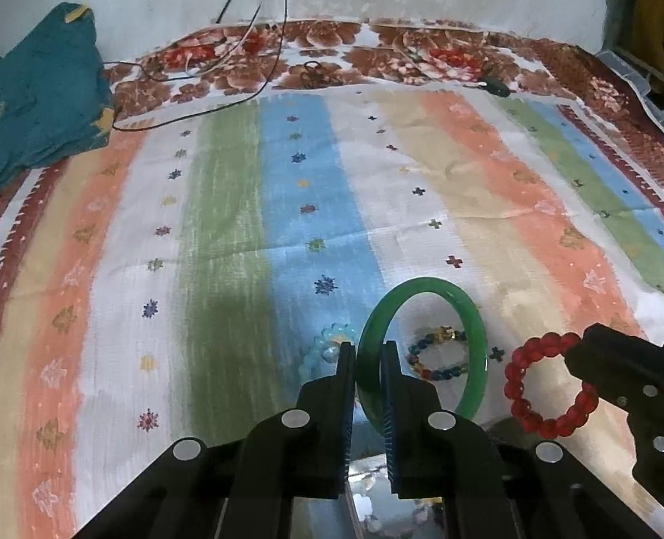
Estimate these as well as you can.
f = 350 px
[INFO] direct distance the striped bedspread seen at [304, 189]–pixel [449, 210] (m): 0.189
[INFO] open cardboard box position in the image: No open cardboard box in view.
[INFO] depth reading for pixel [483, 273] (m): 0.361
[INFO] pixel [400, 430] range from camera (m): 0.075
